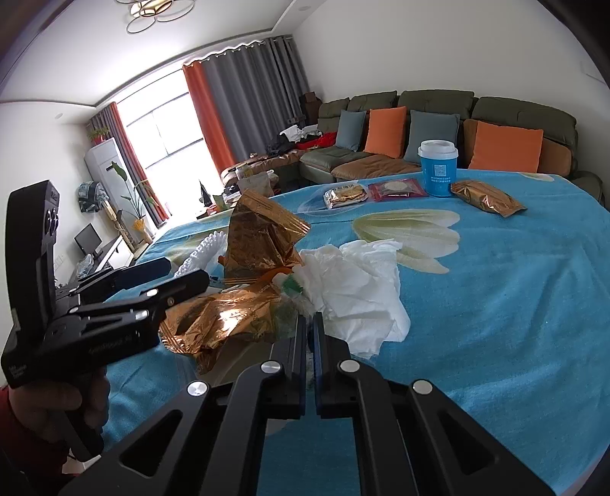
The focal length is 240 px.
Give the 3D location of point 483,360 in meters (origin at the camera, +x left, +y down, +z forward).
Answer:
(-0.115, 0.062, 0.111)

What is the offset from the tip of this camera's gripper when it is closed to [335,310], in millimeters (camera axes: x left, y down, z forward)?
(-17, -7, 18)

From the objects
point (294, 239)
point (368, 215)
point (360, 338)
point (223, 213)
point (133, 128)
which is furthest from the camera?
point (133, 128)

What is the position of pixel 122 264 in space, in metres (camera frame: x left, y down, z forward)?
(2.133, -0.004, 2.085)

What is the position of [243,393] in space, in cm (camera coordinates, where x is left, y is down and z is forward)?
(1.9, 3.9, 6.2)

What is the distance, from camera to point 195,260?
0.724ft

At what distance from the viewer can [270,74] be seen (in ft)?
8.826

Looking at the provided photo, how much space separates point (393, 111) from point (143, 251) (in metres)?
3.198

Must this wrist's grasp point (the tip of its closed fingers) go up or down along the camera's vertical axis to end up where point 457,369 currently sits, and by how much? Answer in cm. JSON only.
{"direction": "down", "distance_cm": 2.9}

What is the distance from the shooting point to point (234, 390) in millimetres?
63

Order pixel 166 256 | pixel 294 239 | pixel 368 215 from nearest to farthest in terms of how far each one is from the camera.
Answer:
1. pixel 294 239
2. pixel 368 215
3. pixel 166 256

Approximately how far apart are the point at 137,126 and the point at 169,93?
2.345 feet

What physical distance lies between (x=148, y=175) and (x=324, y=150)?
2857mm

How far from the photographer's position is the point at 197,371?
0.159 m

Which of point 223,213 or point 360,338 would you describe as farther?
point 223,213

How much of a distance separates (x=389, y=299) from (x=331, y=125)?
8.923 ft

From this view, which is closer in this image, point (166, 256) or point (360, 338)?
point (360, 338)

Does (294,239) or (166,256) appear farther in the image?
(166,256)

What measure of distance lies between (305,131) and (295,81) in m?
1.230

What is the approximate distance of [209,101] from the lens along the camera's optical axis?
2.610 metres

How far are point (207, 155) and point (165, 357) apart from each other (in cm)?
385.3

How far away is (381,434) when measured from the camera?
0.151ft

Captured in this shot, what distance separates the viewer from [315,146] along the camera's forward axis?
2284mm

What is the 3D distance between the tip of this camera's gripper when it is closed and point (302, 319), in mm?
19

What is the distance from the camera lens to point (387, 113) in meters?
1.403

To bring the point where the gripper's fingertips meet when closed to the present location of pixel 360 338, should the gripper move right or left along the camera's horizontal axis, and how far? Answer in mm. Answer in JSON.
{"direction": "right", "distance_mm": 31}

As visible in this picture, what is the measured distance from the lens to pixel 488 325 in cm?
12.7
